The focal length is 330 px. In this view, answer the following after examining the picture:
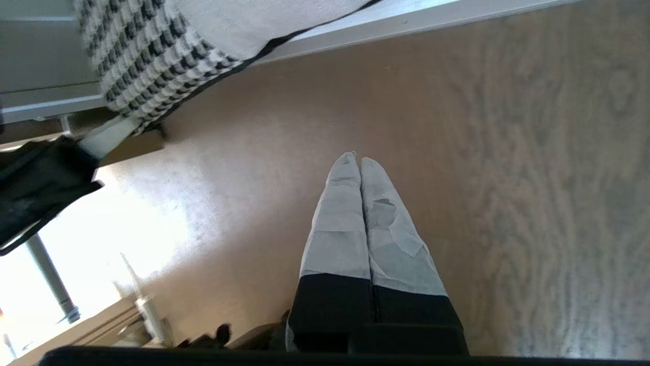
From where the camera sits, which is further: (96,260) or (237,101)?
(96,260)

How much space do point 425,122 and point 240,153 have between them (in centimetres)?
33.2

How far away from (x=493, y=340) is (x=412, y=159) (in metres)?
0.233

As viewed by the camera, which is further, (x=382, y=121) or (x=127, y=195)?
(x=127, y=195)

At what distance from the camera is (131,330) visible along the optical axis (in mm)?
1348

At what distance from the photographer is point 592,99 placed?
24.7 cm

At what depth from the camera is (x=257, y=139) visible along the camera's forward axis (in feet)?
1.690

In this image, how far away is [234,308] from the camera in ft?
2.685

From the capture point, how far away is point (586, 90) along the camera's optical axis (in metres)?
0.248

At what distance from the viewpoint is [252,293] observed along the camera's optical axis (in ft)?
2.372

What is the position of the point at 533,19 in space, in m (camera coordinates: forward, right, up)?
(0.251, 0.158, 0.128)

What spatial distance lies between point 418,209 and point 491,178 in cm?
9.0

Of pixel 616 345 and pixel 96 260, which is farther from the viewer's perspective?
pixel 96 260

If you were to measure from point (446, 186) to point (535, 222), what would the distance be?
87 mm

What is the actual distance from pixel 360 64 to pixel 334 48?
37mm

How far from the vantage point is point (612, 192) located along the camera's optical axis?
0.261m

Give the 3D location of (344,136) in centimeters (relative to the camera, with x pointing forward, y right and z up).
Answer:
(40.8, 2.0, 5.9)

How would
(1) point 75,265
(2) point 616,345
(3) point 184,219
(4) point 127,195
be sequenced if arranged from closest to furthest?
1. (2) point 616,345
2. (3) point 184,219
3. (4) point 127,195
4. (1) point 75,265

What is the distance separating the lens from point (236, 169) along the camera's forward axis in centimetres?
58.3

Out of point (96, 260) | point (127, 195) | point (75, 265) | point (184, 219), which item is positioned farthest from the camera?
point (75, 265)

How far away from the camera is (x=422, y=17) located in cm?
24.6

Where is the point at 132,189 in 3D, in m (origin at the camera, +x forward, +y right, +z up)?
(0.976, -0.586, -0.015)

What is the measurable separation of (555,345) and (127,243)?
132.9cm
